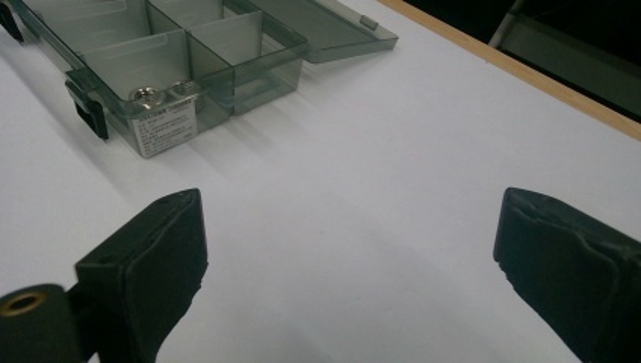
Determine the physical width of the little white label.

Just about 3 cm.

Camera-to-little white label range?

That's 18 cm.

